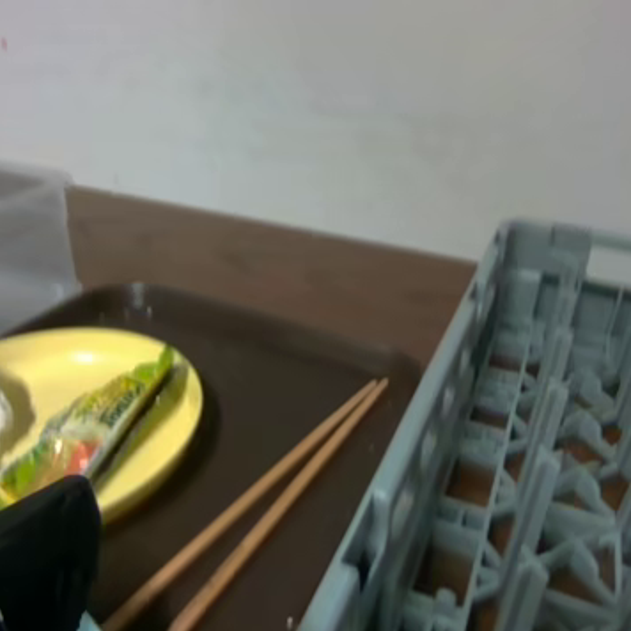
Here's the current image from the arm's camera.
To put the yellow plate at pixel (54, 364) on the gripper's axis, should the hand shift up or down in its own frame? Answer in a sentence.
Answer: In the gripper frame, pointing straight at the yellow plate at pixel (54, 364) requires the gripper to move down.
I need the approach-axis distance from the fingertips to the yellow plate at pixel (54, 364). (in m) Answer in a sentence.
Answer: The approach depth from the fingertips to the yellow plate at pixel (54, 364) is about 0.275 m.
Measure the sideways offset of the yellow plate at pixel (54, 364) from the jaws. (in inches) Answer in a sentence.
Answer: Compared with the fingertips, the yellow plate at pixel (54, 364) sits off to the side by 8.7 in left.
